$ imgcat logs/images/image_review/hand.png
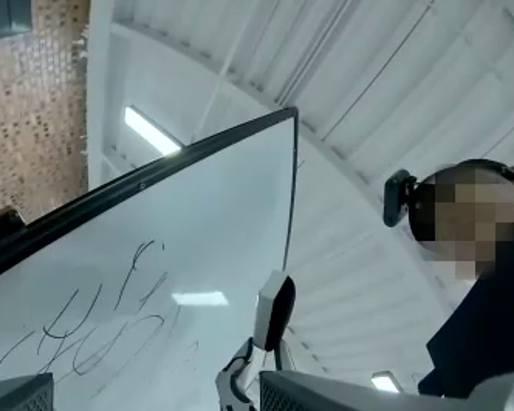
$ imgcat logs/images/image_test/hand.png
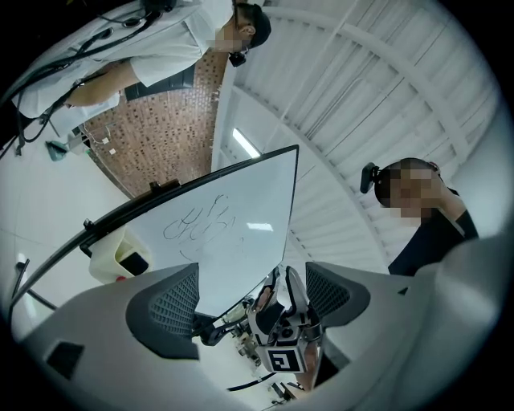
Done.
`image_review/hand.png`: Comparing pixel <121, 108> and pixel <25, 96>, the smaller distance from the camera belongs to pixel <25, 96>.
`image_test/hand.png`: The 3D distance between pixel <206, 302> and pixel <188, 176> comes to 3.37 metres.
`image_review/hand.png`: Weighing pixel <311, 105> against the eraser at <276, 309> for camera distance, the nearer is the eraser at <276, 309>.
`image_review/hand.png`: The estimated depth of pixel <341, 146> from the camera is 1.73 metres.
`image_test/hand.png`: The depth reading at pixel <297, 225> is 2.62 metres.
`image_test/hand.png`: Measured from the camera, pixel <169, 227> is 0.29 metres away.
